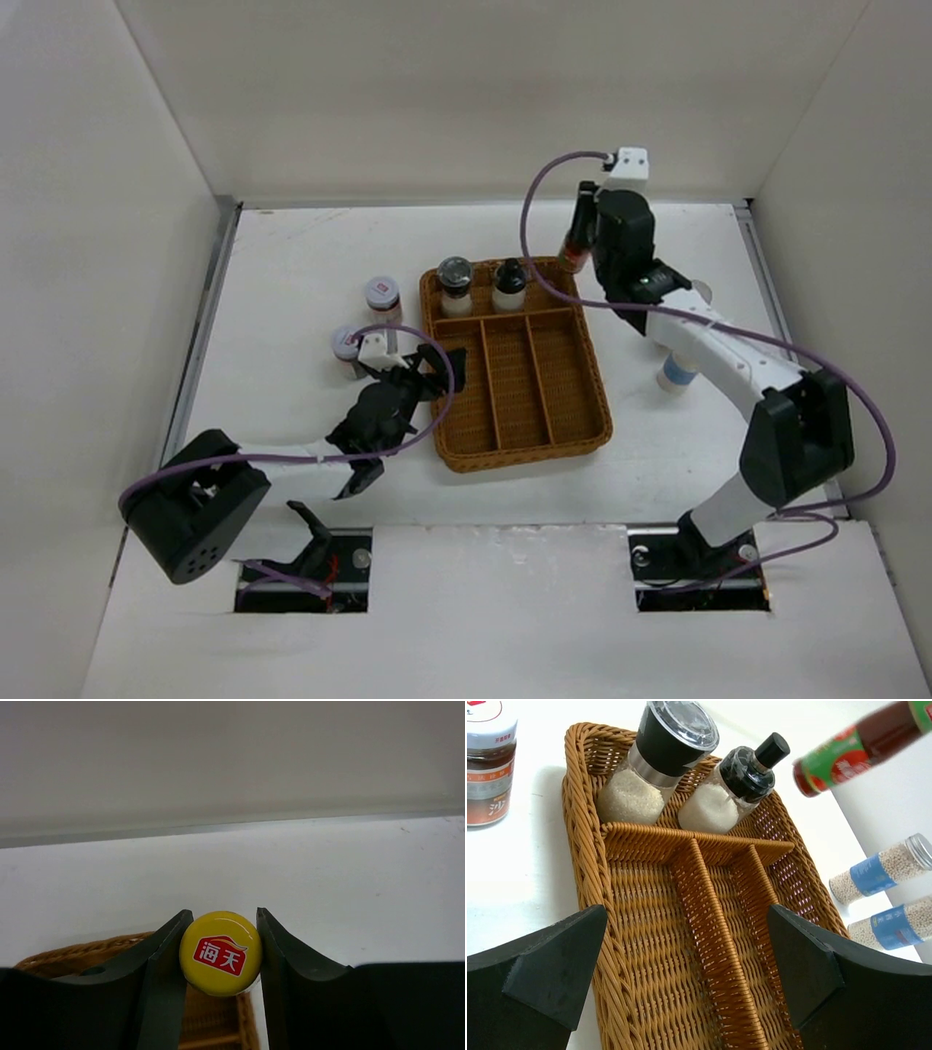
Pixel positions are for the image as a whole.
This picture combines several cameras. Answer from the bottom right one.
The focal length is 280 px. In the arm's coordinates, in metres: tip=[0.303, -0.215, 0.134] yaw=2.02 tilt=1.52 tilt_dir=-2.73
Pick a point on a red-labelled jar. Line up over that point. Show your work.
Red-labelled jar: at (489, 767)
Spot straight below the gripper: (611, 970)
Offset right in the picture ≈ -0.123 m
Offset up in the picture ≈ 0.096 m
Picture right, in the arm's axes = (cos(yaw), sin(yaw)) = (cos(2.02), sin(2.02)) = (-0.434, 0.901)
Picture up, in the arm's axes = (-sin(yaw), cos(yaw)) = (-0.901, -0.434)
Move = offset right × picture right + offset up × picture up = -0.123 × (-0.434, 0.901) + 0.096 × (-0.901, -0.434) = (-0.033, -0.152) m
Target = tip + move = (0.303, -0.215) + (-0.033, -0.152) = (0.270, -0.367) m
Distance to move = √((-0.033)² + (-0.152)²) = 0.156 m
Lined up to begin with (within 0.02 m)? 0.156 ≥ 0.02, so no
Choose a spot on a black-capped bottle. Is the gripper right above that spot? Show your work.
Black-capped bottle: at (740, 780)
Spot straight below the gripper: (611, 970)
Offset right in the picture ≈ 0.062 m
Offset up in the picture ≈ 0.165 m
Picture right, in the arm's axes = (cos(yaw), sin(yaw)) = (cos(2.02), sin(2.02)) = (-0.434, 0.901)
Picture up, in the arm's axes = (-sin(yaw), cos(yaw)) = (-0.901, -0.434)
Move = offset right × picture right + offset up × picture up = 0.062 × (-0.434, 0.901) + 0.165 × (-0.901, -0.434) = (-0.176, -0.016) m
Target = tip + move = (0.303, -0.215) + (-0.176, -0.016) = (0.127, -0.231) m
Distance to move = √((-0.176)² + (-0.016)²) = 0.177 m
Lined up (within 0.02 m)? 0.177 ≥ 0.02, so no
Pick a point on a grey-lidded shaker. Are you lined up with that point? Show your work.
Grey-lidded shaker: at (660, 759)
Spot straight below the gripper: (611, 970)
Offset right in the picture ≈ -0.022 m, after correcting for the viewing angle (in raw pixels, the point is right of the landing spot)
Offset up in the picture ≈ 0.129 m
Picture right, in the arm's axes = (cos(yaw), sin(yaw)) = (cos(2.02), sin(2.02)) = (-0.434, 0.901)
Picture up, in the arm's axes = (-sin(yaw), cos(yaw)) = (-0.901, -0.434)
Move = offset right × picture right + offset up × picture up = -0.022 × (-0.434, 0.901) + 0.129 × (-0.901, -0.434) = (-0.107, -0.076) m
Target = tip + move = (0.303, -0.215) + (-0.107, -0.076) = (0.196, -0.291) m
Distance to move = √((-0.107)² + (-0.076)²) = 0.131 m
Lined up (within 0.02 m)? 0.131 ≥ 0.02, so no
